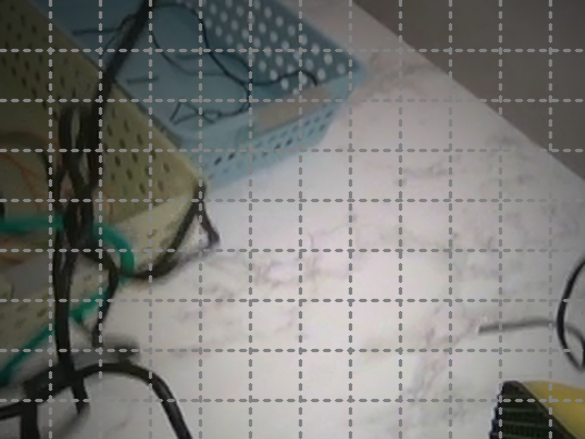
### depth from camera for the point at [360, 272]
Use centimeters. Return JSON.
{"result_cm": 57.4}

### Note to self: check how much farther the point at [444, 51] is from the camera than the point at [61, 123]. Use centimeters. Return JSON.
{"result_cm": 38.3}

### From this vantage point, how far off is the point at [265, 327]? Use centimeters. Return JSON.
{"result_cm": 50.9}

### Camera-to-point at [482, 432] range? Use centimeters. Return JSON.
{"result_cm": 50.6}

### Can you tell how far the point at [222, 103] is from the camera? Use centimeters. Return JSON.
{"result_cm": 65.9}

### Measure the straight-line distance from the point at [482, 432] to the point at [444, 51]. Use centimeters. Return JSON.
{"result_cm": 52.7}

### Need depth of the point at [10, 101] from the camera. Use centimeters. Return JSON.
{"result_cm": 57.3}

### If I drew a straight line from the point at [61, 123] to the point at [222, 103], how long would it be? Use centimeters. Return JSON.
{"result_cm": 17.2}

